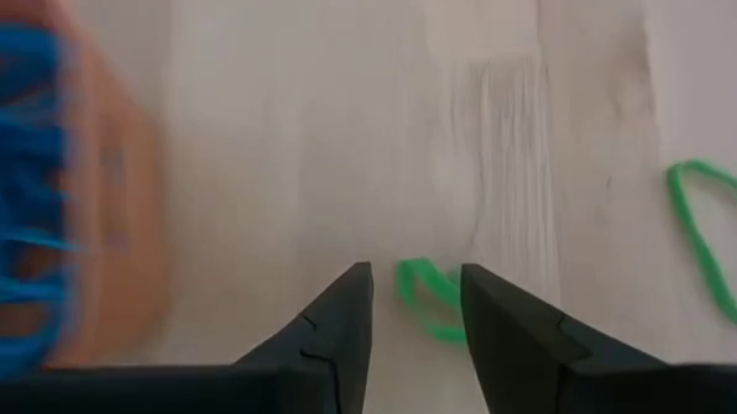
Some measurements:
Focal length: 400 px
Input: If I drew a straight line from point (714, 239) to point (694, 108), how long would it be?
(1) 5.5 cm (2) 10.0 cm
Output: 1
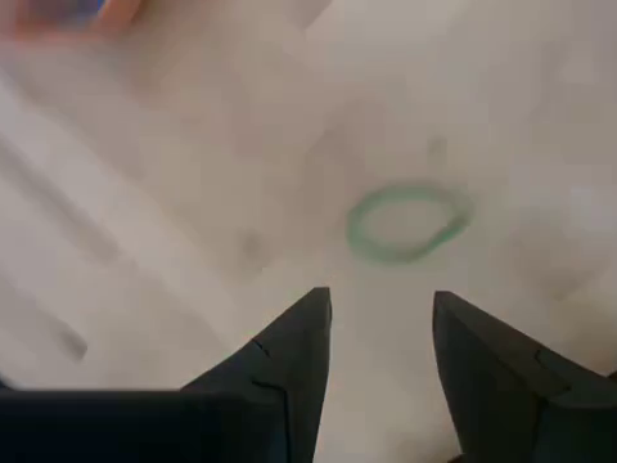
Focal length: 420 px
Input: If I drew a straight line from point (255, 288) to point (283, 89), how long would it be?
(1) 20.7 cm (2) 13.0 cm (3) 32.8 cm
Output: 2
